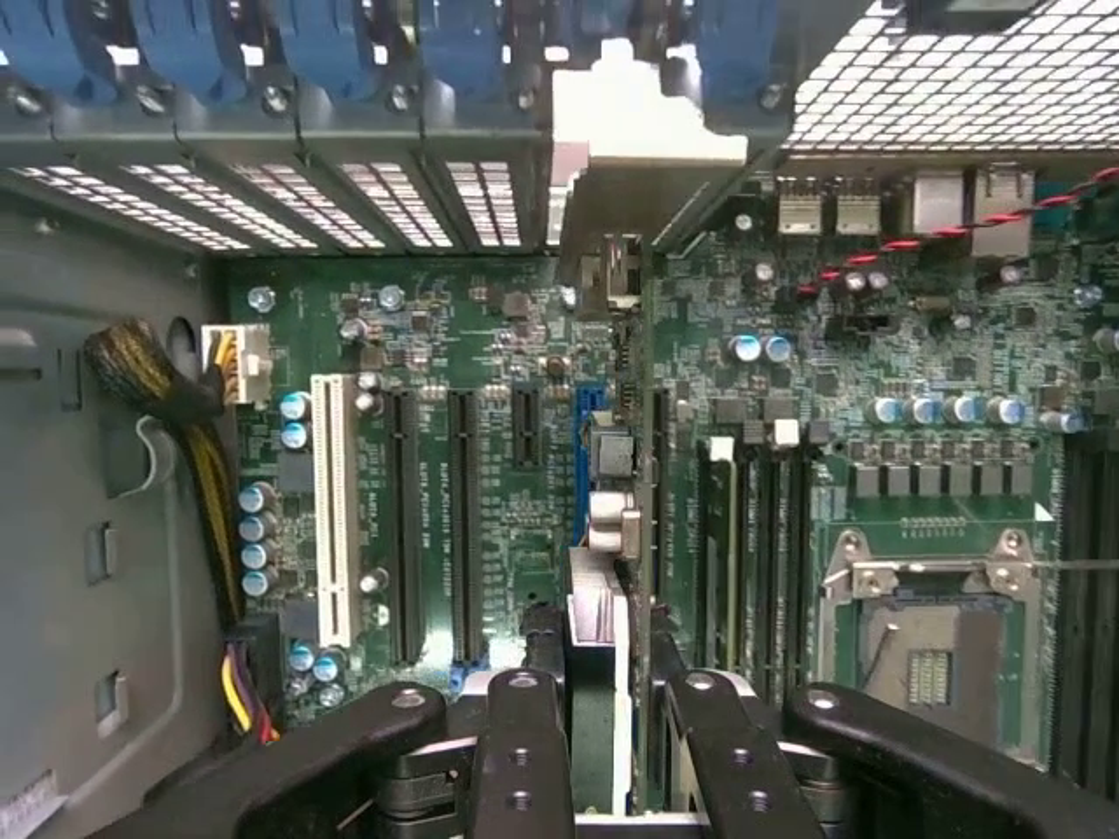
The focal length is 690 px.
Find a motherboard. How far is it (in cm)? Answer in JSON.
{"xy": [852, 429], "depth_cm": 22.7}
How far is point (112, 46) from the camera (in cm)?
10.4
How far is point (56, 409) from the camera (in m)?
0.152
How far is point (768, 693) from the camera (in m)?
0.230
